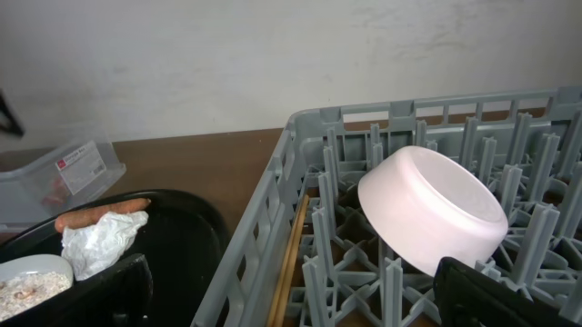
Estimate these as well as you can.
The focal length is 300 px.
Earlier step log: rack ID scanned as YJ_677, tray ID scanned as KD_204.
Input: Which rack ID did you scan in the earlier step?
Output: The rack ID I scanned was YJ_677.
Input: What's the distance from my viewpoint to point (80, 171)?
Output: About 0.490 metres from the camera.
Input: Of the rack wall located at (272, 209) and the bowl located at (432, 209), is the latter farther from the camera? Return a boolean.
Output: False
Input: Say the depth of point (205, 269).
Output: Depth: 0.332 metres.
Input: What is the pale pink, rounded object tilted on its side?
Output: a bowl
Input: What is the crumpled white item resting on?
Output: a black tray
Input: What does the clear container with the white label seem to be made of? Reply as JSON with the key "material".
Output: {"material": "plastic"}
